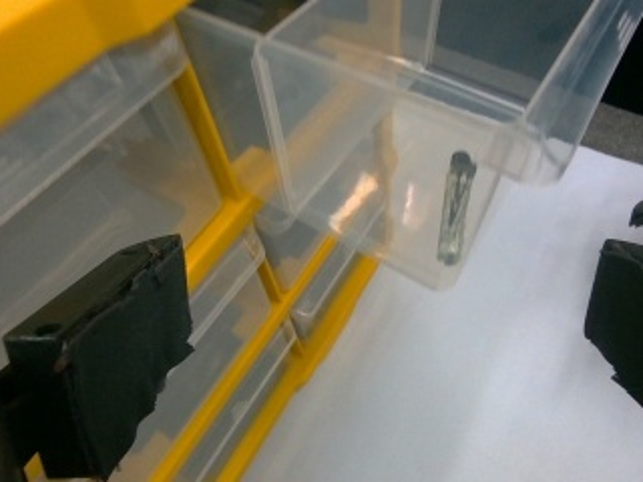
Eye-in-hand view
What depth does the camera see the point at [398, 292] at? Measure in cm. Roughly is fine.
39 cm

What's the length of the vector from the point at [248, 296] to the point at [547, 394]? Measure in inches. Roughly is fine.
10 in

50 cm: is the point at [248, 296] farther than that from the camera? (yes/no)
no

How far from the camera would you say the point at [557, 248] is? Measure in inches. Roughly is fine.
16 in

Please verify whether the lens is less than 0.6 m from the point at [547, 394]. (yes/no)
yes

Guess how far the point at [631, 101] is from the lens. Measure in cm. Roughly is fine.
116 cm

